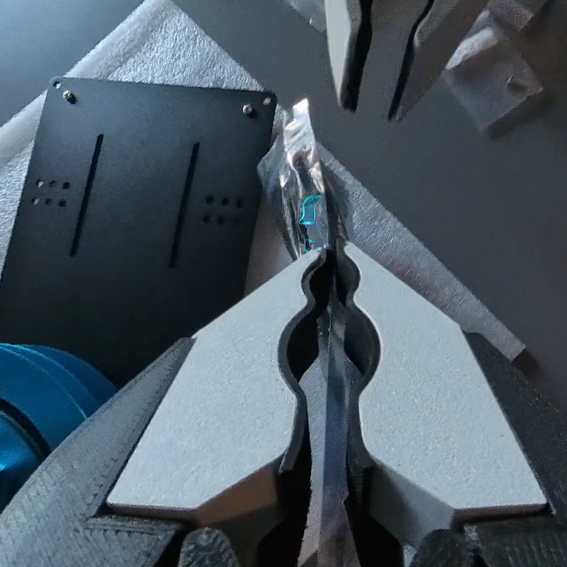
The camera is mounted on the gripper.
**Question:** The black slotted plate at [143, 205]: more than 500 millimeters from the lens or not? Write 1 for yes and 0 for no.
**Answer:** 0

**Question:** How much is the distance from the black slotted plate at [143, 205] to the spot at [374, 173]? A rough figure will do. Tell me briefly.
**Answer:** They're about 120 millimeters apart.

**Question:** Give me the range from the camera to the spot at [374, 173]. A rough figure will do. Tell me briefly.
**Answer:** Its depth is about 236 millimeters.

